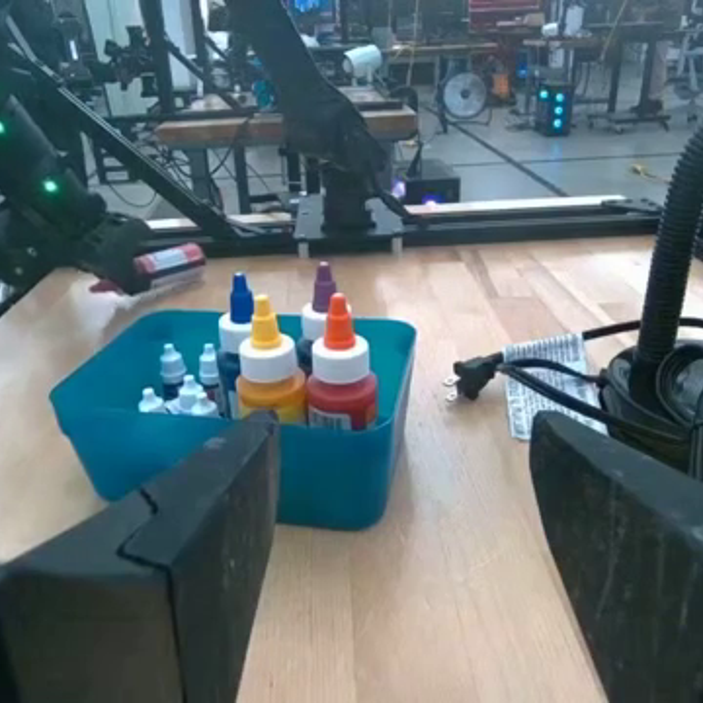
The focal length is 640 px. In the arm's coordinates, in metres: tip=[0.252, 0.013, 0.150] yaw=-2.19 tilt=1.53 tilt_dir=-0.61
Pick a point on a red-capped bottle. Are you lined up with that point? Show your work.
Red-capped bottle: pixel (340, 389)
Spot straight below the gripper: below the picture
Error right in the picture ~ -0.019 m
Error up in the picture ~ 0.175 m
Picture right, in the arm's axes = (cos(yaw), sin(yaw)) = (cos(-2.19), sin(-2.19)) = (-0.580, -0.814)
Picture up, in the arm's axes = (-sin(yaw), cos(yaw)) = (0.814, -0.580)
Move = error right * picture right + error up * picture up = -0.019 * (-0.580, -0.814) + 0.175 * (0.814, -0.580) = (0.153, -0.086) m
Target = tip + move = (0.252, 0.013) + (0.153, -0.086) = (0.405, -0.073) m
Length of the move = sqrt(0.153**2 + (-0.086)**2) = 0.176 m
Lined up (within 0.02 m)? 0.176 >= 0.02, so no
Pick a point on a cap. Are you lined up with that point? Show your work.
Cap: pixel (268, 350)
Spot straight below the gripper: below the picture
Error right in the picture ~ -0.052 m
Error up in the picture ~ 0.179 m
Picture right, in the arm's axes = (cos(yaw), sin(yaw)) = (cos(-2.19), sin(-2.19)) = (-0.580, -0.814)
Picture up, in the arm's axes = (-sin(yaw), cos(yaw)) = (0.814, -0.580)
Move = error right * picture right + error up * picture up = -0.052 * (-0.580, -0.814) + 0.179 * (0.814, -0.580) = (0.176, -0.061) m
Target = tip + move = (0.252, 0.013) + (0.176, -0.061) = (0.428, -0.048) m
Length of the move = sqrt(0.176**2 + (-0.061)**2) = 0.186 m
Lined up (within 0.02 m)? 0.186 >= 0.02, so no
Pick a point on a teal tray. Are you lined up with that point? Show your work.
Teal tray: pixel (129, 442)
Spot straight below the gripper: below the picture
Error right in the picture ~ -0.127 m
Error up in the picture ~ 0.182 m
Picture right, in the arm's axes = (cos(yaw), sin(yaw)) = (cos(-2.19), sin(-2.19)) = (-0.580, -0.814)
Picture up, in the arm's axes = (-sin(yaw), cos(yaw)) = (0.814, -0.580)
Move = error right * picture right + error up * picture up = -0.127 * (-0.580, -0.814) + 0.182 * (0.814, -0.580) = (0.222, -0.002) m
Target = tip + move = (0.252, 0.013) + (0.222, -0.002) = (0.474, 0.011) m
Length of the move = sqrt(0.222**2 + (-0.002)**2) = 0.222 m
Lined up (within 0.02 m)? 0.222 >= 0.02, so no
